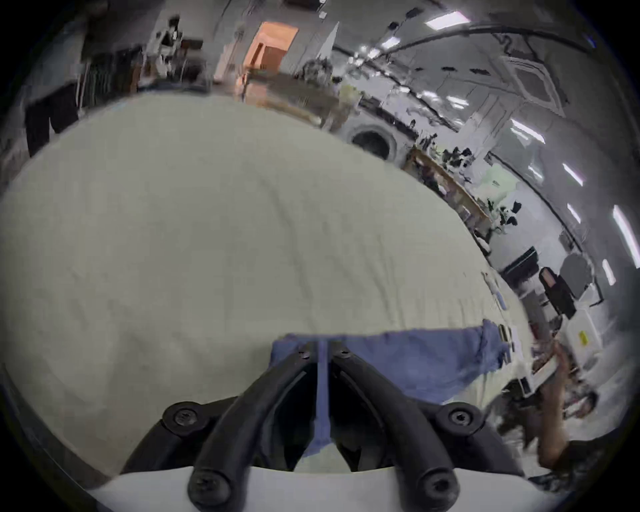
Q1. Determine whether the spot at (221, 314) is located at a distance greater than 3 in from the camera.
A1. Yep

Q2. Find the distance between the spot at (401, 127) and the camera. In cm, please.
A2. 115.1 cm

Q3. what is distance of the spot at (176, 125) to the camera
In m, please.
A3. 0.274 m

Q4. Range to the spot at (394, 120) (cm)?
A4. 111.0 cm

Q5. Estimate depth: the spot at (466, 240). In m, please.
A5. 0.818 m

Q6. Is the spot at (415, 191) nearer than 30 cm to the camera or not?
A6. Nope

